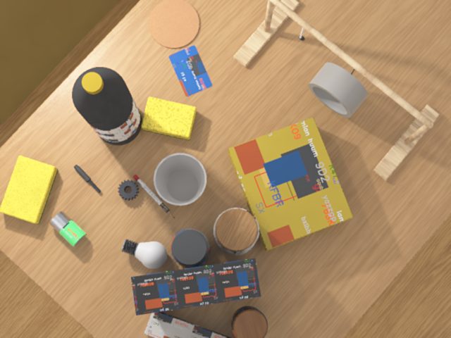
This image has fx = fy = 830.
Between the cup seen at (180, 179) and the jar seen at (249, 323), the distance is 0.31 m.
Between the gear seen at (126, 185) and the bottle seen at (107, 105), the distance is 0.26 m.
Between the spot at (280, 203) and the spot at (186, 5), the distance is 0.42 m.
